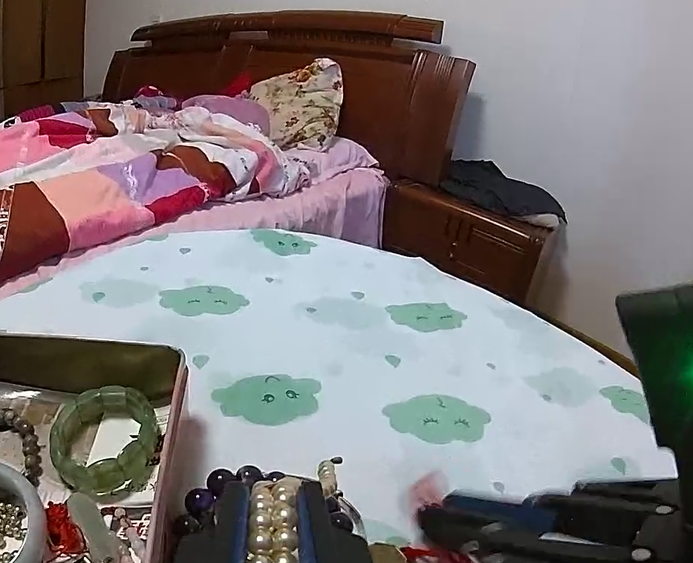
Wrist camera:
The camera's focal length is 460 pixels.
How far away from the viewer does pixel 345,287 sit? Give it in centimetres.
around 40.3 centimetres

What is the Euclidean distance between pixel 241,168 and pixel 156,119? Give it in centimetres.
around 49.5 centimetres

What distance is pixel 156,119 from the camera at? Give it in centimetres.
around 135.0 centimetres

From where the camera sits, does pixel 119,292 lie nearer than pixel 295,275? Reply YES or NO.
YES

